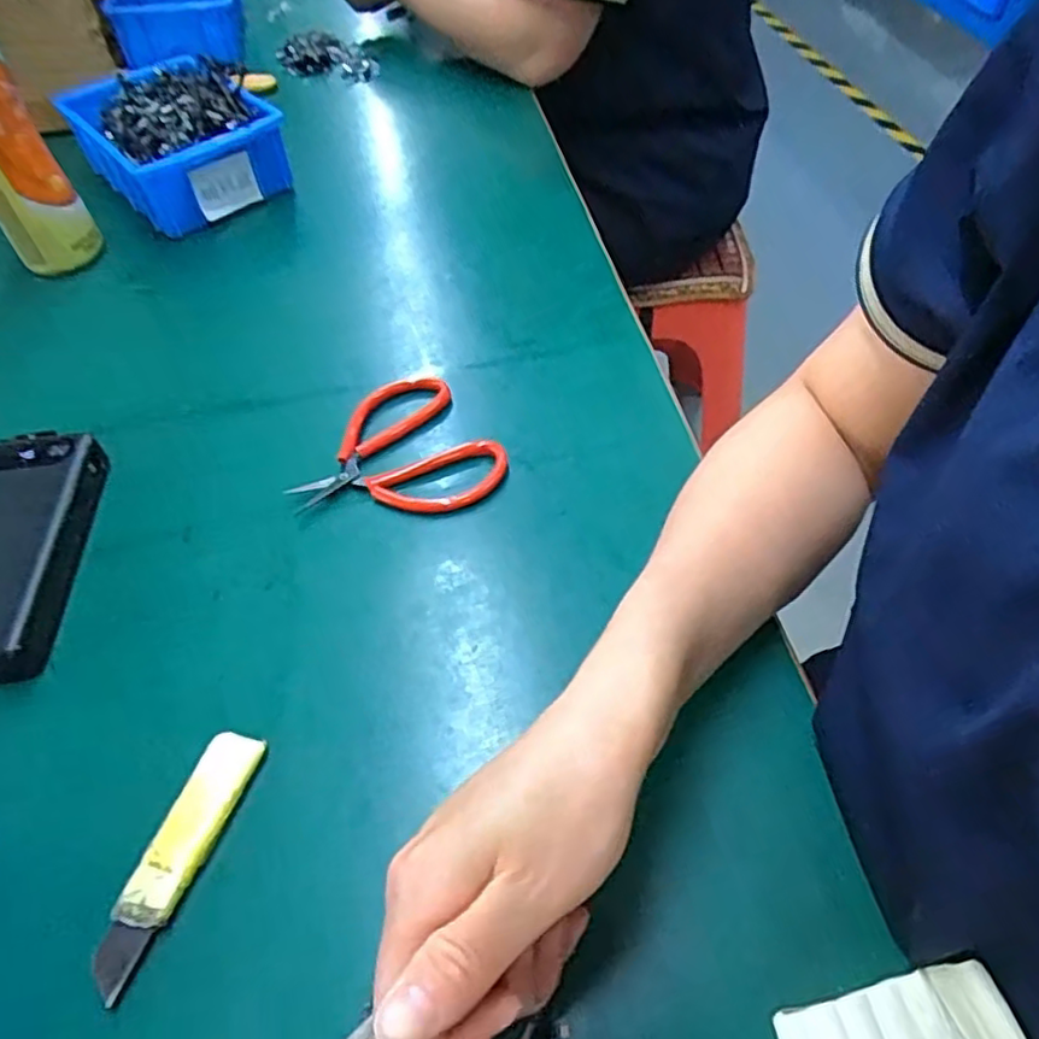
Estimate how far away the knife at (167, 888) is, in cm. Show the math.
Opposite edges: (248, 737), (97, 990)
Physical span across the line of sight ~ 12.5 cm
Apparent span = sqrt((248 - 97)**2 + (990 - 737)**2) = 295 px
Focal length ~ 770 px
Distance = focal length * physical span / apparent span = 770 * 12.5 / 295 = 32.6 cm
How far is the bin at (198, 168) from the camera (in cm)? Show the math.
Opposite edges: (106, 182), (276, 107)
Physical span across the line of sight ~ 16.3 cm
Apparent span = sqrt((276 - 106)**2 + (182 - 107)**2) = 186 px
Distance = focal length * physical span / apparent span = 770 * 16.3 / 186 = 67.5 cm
